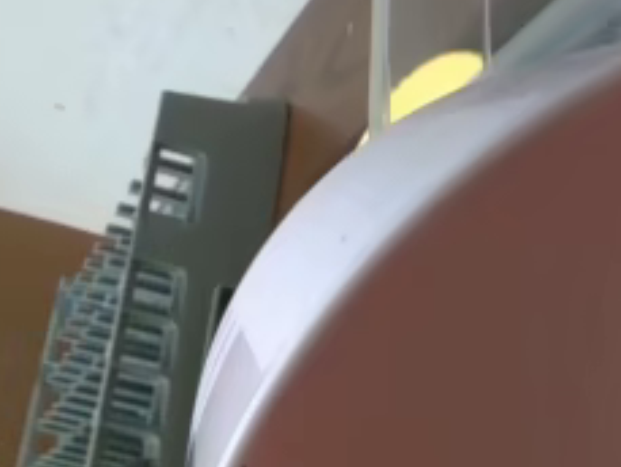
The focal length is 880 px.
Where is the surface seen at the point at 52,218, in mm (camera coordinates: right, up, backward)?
(-373, 21, -1233)

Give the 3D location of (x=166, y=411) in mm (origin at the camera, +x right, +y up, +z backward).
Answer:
(-96, -117, -578)

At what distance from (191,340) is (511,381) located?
1.650 feet

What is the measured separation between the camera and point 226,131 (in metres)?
0.674

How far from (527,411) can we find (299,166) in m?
0.528

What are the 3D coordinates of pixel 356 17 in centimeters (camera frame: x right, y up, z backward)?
(2.9, 14.5, -60.2)

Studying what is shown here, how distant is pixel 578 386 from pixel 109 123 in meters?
0.891

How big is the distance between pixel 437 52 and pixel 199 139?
423mm

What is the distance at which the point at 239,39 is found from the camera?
784mm

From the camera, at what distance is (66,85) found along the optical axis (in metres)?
0.898

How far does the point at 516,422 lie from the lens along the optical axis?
0.118 m

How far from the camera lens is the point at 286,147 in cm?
67.8

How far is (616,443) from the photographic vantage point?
12.3cm

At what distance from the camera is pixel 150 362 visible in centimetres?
58.9

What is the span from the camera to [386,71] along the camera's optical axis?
250 millimetres

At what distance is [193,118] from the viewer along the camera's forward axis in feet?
2.193
